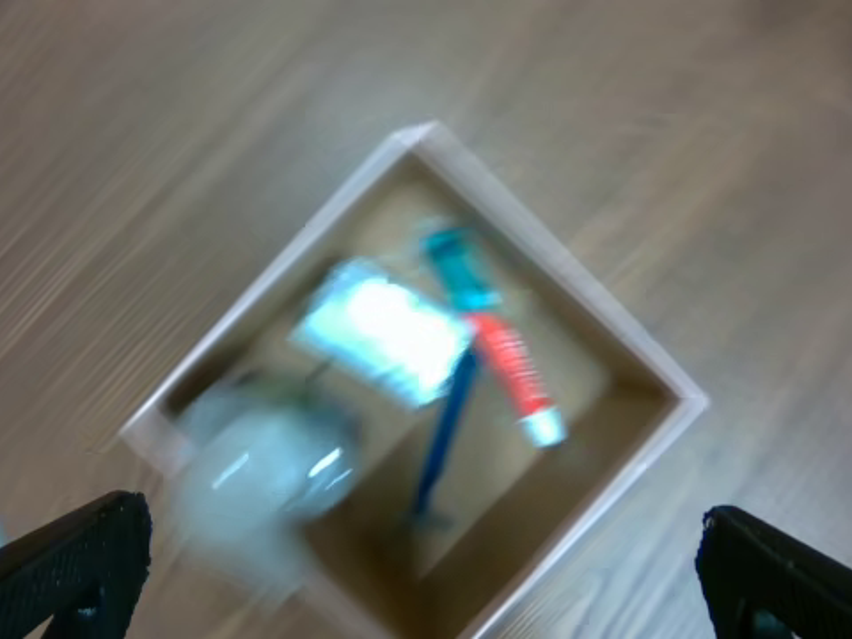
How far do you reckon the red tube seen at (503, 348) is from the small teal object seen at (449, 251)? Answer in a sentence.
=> It comes to 69 mm.
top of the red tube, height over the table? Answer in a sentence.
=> It reaches 19 mm.
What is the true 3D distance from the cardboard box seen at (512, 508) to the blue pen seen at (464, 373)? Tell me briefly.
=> 86 mm or so.
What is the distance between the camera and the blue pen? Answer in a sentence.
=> I'd say 366 mm.
